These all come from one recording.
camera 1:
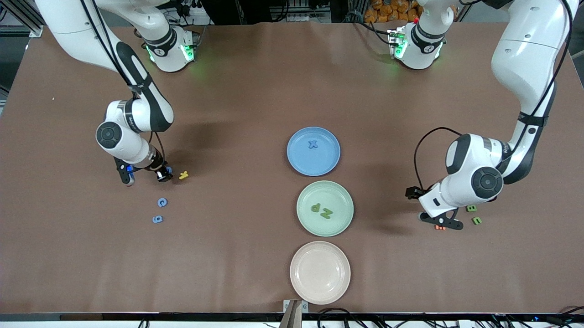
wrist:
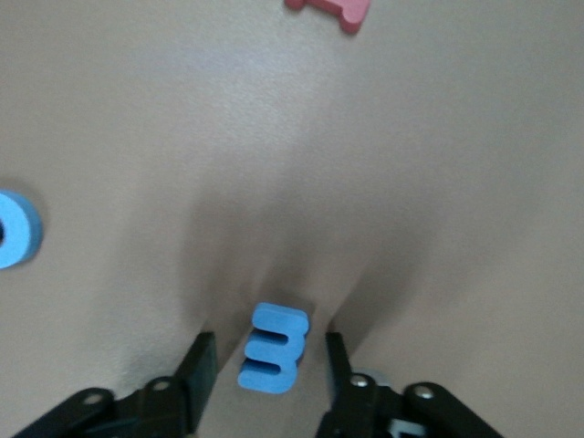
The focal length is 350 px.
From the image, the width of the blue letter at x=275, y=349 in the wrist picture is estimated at 24 mm.
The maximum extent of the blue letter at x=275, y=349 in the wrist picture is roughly 38 mm.
